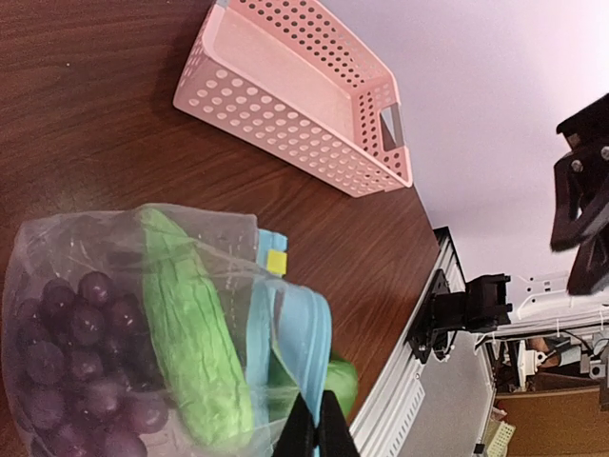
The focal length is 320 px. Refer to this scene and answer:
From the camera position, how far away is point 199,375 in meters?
0.139

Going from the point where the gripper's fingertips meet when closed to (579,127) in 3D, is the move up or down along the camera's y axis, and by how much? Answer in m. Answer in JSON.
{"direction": "up", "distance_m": 0.117}

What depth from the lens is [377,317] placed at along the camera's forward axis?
41.4cm

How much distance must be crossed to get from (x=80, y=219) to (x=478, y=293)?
19.94 inches

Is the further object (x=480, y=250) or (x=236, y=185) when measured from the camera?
(x=480, y=250)

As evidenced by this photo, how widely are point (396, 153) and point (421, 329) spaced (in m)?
0.280

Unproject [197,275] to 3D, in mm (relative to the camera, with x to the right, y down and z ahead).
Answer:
(-58, 19, 152)

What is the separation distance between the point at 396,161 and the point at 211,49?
0.905 feet

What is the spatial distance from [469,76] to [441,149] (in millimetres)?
155

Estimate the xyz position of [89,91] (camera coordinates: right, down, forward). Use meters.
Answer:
(-0.181, -0.119, 0.198)

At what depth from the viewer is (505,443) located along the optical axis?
0.973 m

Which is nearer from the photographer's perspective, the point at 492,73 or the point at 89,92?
the point at 89,92

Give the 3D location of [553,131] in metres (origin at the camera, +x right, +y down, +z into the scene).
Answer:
(0.441, -0.195, 0.452)

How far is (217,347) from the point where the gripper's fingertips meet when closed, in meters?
0.069

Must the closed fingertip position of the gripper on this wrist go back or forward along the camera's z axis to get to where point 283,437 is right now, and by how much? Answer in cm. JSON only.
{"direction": "back", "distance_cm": 2.7}

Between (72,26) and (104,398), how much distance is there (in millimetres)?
303

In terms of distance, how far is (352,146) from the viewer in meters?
0.300

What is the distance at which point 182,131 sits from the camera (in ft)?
0.853

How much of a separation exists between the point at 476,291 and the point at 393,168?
0.780 feet

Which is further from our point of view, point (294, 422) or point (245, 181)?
point (245, 181)

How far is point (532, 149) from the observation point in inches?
19.30

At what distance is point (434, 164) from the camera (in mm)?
604

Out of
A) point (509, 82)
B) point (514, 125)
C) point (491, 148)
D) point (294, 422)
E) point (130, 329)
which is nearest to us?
point (294, 422)

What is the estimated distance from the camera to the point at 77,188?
7.31 inches

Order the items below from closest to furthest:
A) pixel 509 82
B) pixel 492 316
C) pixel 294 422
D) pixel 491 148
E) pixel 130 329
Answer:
pixel 294 422, pixel 130 329, pixel 492 316, pixel 509 82, pixel 491 148

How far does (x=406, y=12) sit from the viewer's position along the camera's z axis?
0.484 meters

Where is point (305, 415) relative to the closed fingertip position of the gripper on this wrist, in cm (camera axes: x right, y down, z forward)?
(-0.3, -0.6, -1.8)
